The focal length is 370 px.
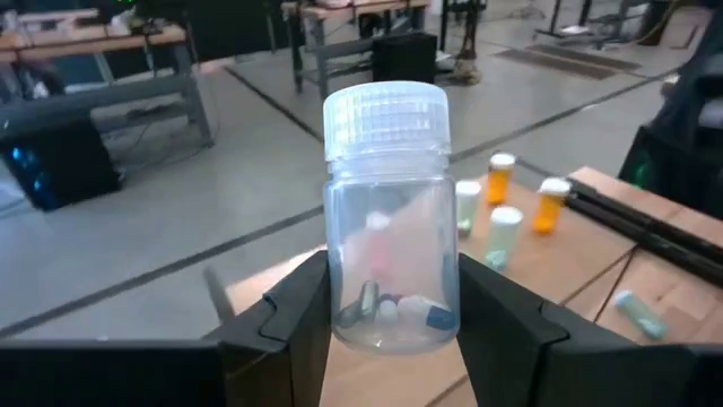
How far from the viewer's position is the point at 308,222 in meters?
2.051

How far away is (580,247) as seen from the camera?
0.389 m

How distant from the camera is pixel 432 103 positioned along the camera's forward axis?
0.090 metres

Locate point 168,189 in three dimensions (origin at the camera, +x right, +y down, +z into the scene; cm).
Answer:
(-125.2, -11.0, 233.9)

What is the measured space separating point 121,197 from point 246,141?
99.0 cm

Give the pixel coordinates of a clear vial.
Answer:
(386, 221)

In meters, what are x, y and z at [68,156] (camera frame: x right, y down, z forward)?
(-1.751, -0.295, 2.144)

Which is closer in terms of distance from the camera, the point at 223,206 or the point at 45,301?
the point at 45,301

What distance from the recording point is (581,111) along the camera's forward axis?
3294mm

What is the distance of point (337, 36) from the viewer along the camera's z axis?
11.698 feet

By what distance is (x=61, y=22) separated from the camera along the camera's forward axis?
2146 millimetres

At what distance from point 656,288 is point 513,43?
5.618 metres

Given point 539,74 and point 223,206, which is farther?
point 539,74

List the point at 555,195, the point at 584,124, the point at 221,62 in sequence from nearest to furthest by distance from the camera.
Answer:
the point at 555,195, the point at 584,124, the point at 221,62

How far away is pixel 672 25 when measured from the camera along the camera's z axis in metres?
4.658

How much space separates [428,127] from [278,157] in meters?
2.709

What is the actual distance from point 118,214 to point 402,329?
98.12 inches

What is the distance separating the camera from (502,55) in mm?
4910
